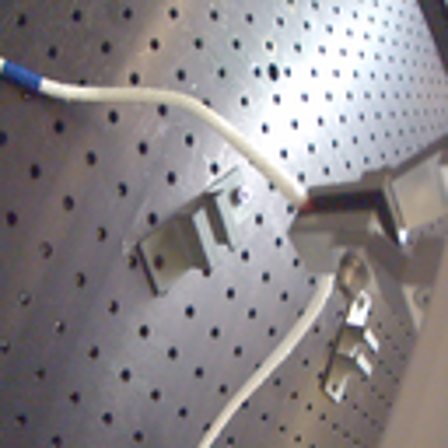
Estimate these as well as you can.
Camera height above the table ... 221 millimetres.
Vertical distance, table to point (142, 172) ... 0 millimetres.
